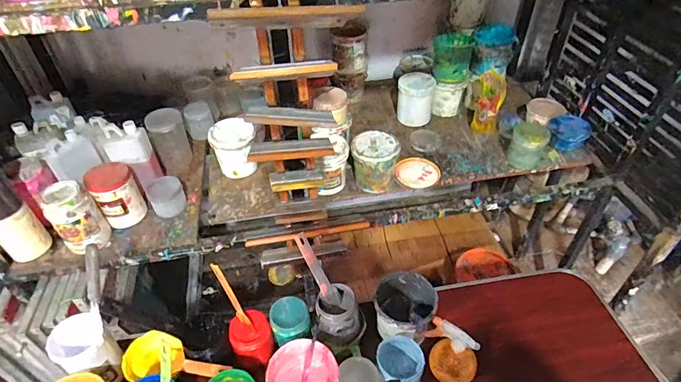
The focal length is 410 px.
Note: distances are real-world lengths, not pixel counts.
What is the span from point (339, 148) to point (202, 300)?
0.97 m

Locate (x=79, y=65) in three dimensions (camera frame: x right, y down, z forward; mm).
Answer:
(-865, -418, 1365)

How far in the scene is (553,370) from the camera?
32.62 inches

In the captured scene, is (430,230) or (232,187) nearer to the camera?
(232,187)

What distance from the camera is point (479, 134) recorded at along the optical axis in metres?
1.32

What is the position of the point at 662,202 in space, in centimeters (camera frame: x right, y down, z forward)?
(82.7, 2.8, 105.6)

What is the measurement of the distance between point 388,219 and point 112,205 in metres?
0.70

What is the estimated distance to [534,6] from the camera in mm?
1429

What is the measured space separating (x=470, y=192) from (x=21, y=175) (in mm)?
1765

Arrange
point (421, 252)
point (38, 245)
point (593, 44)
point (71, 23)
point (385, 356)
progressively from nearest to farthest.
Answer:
point (71, 23) < point (385, 356) < point (38, 245) < point (593, 44) < point (421, 252)

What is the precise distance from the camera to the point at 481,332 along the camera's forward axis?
2.913 ft

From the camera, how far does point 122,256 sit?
101.8 centimetres

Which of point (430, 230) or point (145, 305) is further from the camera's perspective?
point (430, 230)

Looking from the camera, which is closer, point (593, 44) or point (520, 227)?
point (593, 44)

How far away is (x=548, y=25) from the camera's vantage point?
153.5 cm

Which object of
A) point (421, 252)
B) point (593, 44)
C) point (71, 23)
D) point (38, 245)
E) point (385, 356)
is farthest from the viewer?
point (421, 252)

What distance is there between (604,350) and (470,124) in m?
0.75

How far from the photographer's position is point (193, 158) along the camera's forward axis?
4.092ft

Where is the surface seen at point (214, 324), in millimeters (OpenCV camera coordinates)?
(-272, 287, 884)

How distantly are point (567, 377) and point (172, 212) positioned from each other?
989 millimetres

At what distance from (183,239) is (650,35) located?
1267mm

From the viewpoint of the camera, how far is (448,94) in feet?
4.40

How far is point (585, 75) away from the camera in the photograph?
1.25 meters
